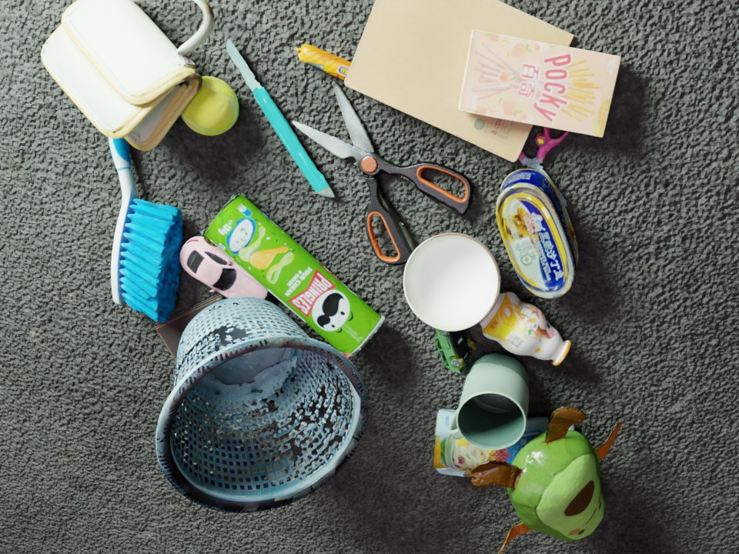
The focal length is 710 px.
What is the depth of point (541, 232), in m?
0.78
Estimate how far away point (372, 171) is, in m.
0.82
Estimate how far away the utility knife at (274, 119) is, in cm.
82.1
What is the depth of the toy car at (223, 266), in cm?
90.1
